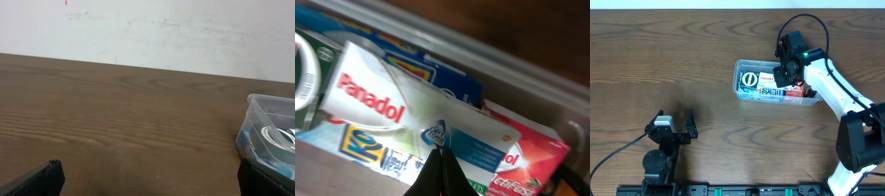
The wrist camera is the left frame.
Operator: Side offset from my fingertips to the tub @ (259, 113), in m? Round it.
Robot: Right 0.17m.
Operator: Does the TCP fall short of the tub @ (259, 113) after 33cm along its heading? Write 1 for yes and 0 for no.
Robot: 0
